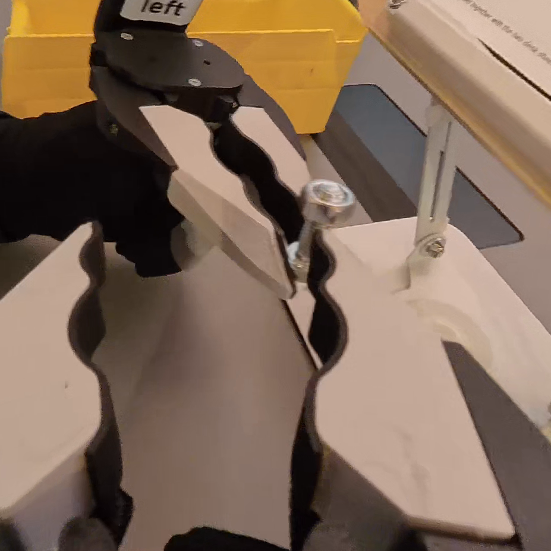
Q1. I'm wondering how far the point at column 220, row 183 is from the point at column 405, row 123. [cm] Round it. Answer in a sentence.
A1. Measured in 3D, the distance from the point at column 405, row 123 to the point at column 220, row 183 is 39 centimetres.

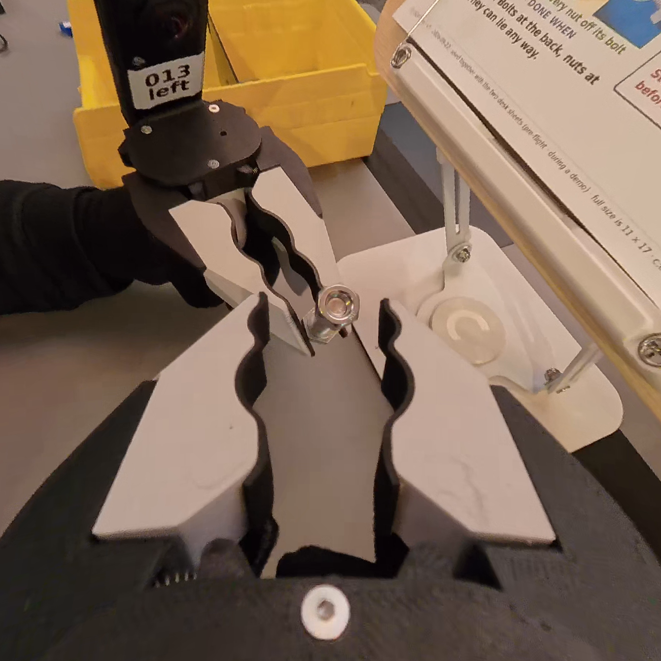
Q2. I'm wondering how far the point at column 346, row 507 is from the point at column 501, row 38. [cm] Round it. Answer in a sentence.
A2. Measured in 3D, the distance from the point at column 501, row 38 to the point at column 346, row 507 is 28 centimetres.

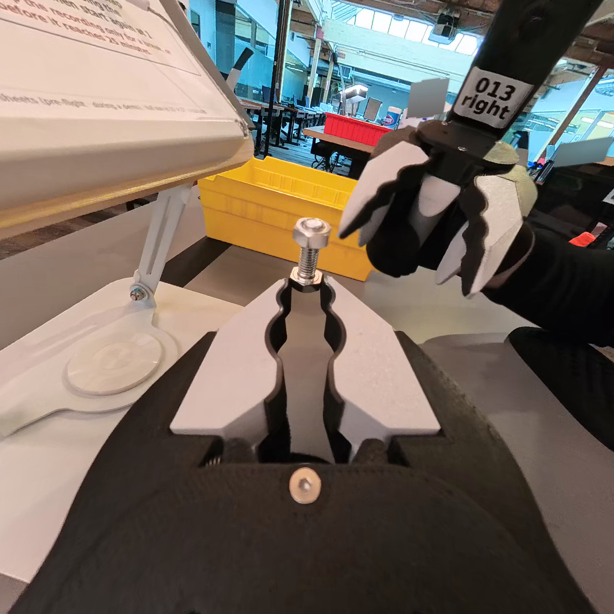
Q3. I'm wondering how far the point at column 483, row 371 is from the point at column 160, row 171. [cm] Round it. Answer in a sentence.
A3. Measured in 3D, the distance from the point at column 160, row 171 to the point at column 483, row 371 is 36 centimetres.

